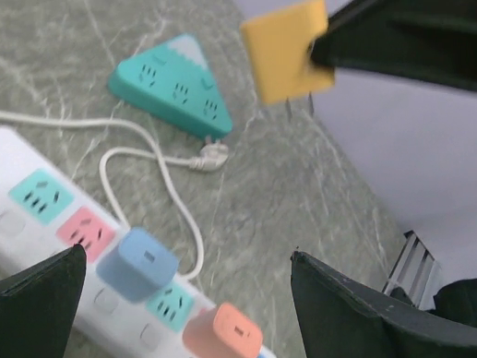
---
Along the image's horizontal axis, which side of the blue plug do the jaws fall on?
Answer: right
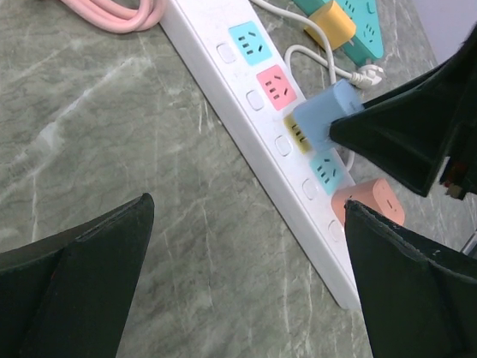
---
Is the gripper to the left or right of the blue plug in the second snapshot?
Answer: left
